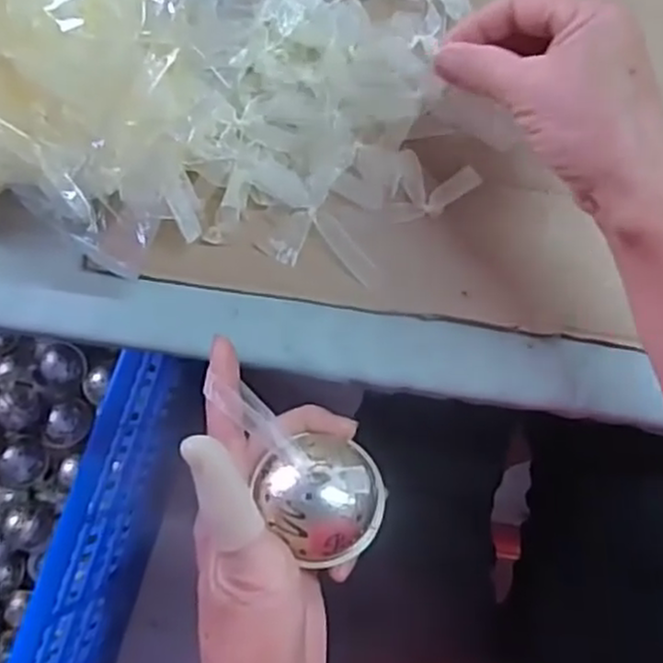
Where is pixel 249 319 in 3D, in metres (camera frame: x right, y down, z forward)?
(-0.042, -0.008, 0.390)

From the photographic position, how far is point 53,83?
313mm

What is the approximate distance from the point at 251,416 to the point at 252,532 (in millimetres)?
54

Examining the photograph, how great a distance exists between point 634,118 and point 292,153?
0.596 ft

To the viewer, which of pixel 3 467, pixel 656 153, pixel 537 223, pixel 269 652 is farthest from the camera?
pixel 3 467

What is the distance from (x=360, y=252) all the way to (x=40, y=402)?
2.382 feet

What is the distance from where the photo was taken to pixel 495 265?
1.275ft

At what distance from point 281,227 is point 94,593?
677mm

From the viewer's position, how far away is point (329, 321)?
38.9cm

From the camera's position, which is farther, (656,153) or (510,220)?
(510,220)

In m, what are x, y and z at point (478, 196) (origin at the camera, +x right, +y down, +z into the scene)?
(0.081, -0.074, 0.391)

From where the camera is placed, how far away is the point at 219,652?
12.60 inches

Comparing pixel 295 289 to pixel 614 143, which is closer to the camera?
pixel 614 143

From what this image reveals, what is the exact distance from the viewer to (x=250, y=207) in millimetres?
390

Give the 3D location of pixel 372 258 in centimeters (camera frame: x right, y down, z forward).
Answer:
(2.3, -3.9, 38.7)

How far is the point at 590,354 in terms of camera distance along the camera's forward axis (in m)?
0.381

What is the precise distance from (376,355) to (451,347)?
0.040 meters

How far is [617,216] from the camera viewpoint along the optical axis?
0.282 metres

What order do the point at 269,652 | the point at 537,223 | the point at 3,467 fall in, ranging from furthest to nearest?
the point at 3,467, the point at 537,223, the point at 269,652

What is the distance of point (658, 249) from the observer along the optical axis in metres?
0.277

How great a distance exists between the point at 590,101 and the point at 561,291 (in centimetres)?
12.8

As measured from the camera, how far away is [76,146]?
1.065ft

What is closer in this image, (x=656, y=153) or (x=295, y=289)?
(x=656, y=153)
